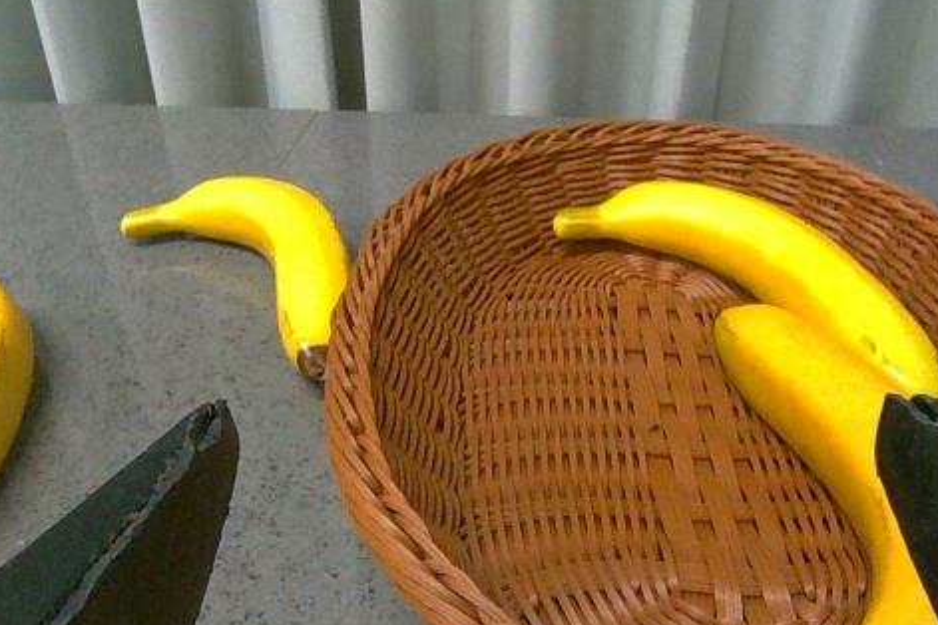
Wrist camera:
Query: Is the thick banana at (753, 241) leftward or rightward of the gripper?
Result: right
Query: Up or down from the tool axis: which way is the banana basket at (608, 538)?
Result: down
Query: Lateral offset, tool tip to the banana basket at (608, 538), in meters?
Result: right: 0.04 m
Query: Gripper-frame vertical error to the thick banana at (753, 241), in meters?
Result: down: 0.11 m
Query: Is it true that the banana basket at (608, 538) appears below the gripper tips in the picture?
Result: yes
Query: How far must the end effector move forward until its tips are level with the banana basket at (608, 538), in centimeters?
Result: 10 cm
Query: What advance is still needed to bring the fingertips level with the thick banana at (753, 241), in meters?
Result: 0.24 m
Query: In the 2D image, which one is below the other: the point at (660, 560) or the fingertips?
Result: the point at (660, 560)
